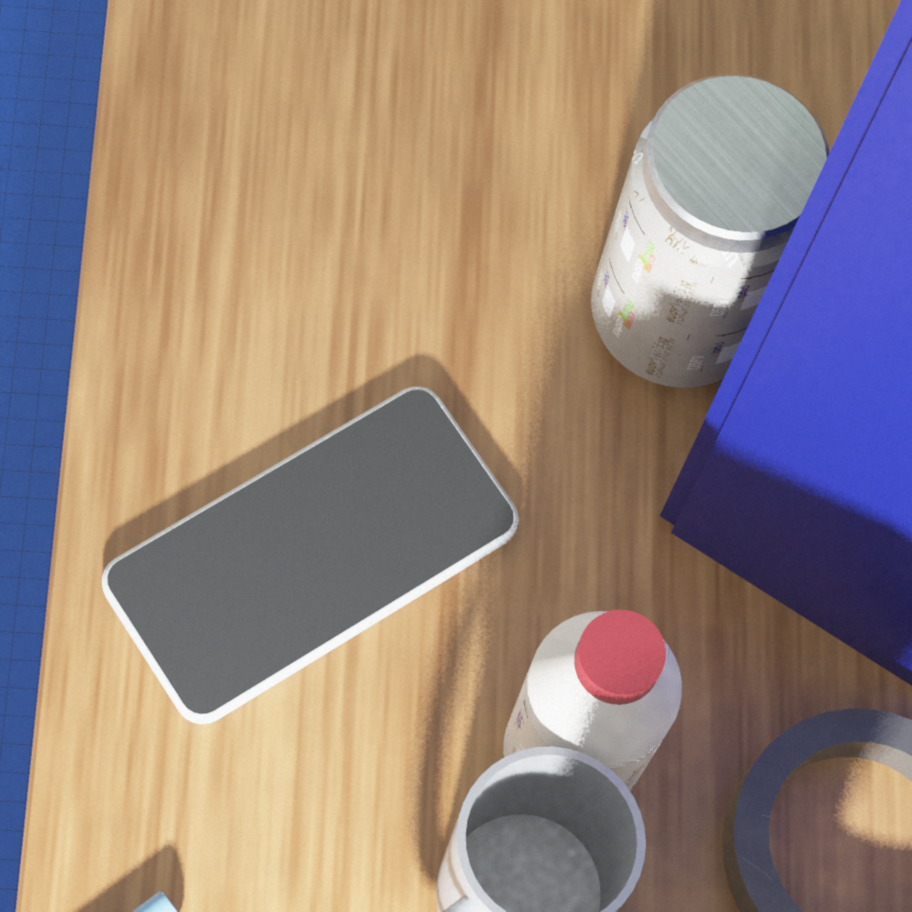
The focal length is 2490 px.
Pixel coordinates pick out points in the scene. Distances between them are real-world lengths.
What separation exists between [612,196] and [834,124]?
0.106 metres

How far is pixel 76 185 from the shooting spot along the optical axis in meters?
1.862

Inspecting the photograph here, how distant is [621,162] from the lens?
1.066 meters

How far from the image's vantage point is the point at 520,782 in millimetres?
904

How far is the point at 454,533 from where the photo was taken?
3.251 feet

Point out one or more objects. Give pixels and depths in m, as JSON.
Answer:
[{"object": "bottle", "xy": [599, 692], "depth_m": 0.846}, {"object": "phone", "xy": [308, 554], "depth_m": 0.983}]

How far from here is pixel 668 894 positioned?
0.954 m

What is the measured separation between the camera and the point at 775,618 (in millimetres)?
998

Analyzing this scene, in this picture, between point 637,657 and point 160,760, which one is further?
point 160,760

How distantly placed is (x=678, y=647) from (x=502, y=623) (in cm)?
7.1

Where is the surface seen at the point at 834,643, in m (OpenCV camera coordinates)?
(0.151, 0.075, 0.996)

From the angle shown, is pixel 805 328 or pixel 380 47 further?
pixel 380 47

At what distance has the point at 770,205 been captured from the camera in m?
0.905

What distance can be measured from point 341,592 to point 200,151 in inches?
8.11

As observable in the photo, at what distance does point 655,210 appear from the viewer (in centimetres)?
91.9

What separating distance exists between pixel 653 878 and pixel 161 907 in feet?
0.616

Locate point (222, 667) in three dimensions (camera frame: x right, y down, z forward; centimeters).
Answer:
(-9.0, 8.2, 96.4)
